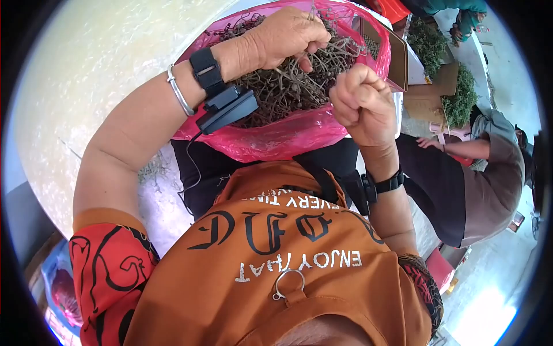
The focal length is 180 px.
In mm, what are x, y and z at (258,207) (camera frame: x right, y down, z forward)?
(-20, 37, 208)

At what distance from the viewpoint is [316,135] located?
266 millimetres

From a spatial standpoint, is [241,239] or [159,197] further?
[159,197]

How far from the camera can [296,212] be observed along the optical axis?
22.1 cm

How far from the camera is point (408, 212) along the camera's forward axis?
0.23 m

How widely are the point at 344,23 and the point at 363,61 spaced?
3.50 inches

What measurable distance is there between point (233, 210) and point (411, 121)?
1.57m

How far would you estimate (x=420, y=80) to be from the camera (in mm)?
757

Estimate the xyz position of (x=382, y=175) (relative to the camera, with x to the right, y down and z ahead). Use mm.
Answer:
(154, 0, 222)

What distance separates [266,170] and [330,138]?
14.2cm

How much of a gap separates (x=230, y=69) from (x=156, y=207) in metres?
1.01

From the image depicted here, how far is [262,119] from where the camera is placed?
0.28 m

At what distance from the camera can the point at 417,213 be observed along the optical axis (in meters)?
1.54

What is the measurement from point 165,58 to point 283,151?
220 millimetres

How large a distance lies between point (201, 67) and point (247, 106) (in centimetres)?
6.8

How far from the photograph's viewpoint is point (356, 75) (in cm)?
15.0

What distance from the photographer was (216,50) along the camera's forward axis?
0.454 ft

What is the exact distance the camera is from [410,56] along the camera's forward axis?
66.9cm

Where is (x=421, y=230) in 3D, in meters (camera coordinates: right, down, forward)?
(1.957, 0.734, 1.676)
